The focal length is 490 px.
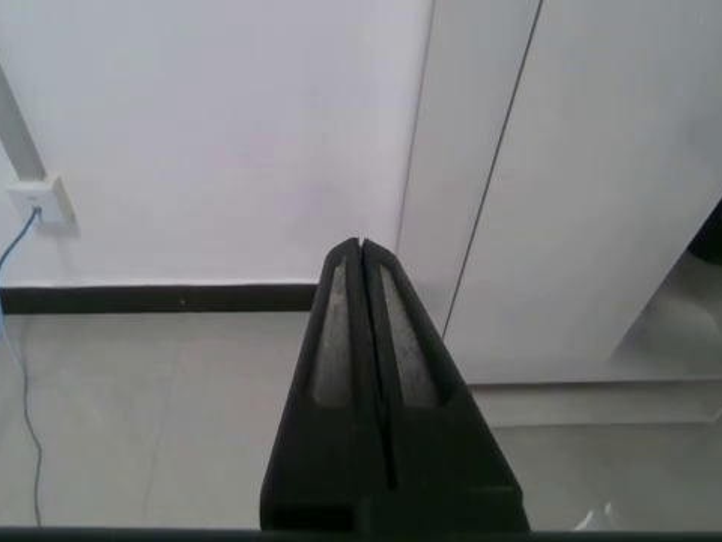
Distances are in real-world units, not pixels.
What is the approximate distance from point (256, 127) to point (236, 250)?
7.56 inches

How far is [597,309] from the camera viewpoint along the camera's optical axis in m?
0.534

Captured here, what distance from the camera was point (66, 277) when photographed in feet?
2.290

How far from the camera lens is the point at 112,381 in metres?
0.675

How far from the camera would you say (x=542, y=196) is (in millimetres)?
419

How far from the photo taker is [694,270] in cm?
72.3

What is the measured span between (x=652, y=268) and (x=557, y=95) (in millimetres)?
236

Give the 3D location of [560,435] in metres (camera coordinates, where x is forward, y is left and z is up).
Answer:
(0.706, -0.276, -0.230)

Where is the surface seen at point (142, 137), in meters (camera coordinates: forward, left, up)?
(0.577, 0.267, 0.162)

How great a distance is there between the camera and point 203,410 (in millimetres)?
665

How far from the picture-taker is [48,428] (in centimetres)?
62.3

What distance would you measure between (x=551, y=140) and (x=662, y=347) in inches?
16.73

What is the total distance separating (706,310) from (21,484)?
0.928 meters

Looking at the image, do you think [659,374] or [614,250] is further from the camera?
[659,374]

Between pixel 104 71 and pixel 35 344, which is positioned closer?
pixel 104 71

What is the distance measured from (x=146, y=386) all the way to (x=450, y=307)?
1.481 feet

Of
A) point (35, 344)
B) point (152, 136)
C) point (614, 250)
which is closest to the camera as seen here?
point (614, 250)

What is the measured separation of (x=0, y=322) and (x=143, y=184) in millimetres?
337

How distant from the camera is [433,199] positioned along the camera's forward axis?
53.1cm

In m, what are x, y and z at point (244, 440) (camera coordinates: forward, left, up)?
(0.643, 0.157, -0.226)

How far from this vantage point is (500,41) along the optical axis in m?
0.349

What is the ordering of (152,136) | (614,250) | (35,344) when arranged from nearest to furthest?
1. (614,250)
2. (152,136)
3. (35,344)
